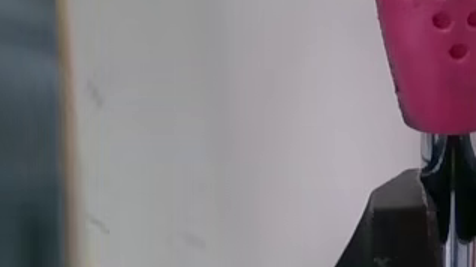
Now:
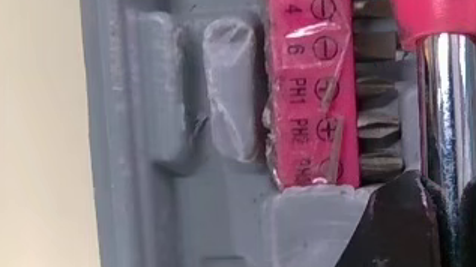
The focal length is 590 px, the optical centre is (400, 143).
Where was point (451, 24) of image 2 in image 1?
moved
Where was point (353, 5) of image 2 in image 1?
out of view
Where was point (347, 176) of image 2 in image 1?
out of view
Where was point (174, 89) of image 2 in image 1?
out of view
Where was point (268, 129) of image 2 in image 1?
out of view
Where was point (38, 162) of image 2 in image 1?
out of view
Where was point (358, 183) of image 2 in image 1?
out of view
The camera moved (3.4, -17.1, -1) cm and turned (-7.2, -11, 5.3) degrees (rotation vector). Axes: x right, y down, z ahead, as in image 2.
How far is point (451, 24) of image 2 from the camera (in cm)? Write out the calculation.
Same point in image 1: it moved, so can't triangulate
Depth by eye: about 9.7 cm
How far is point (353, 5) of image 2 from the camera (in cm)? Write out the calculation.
Same point in image 1: out of view, so can't triangulate
Depth by eye: about 11.5 cm
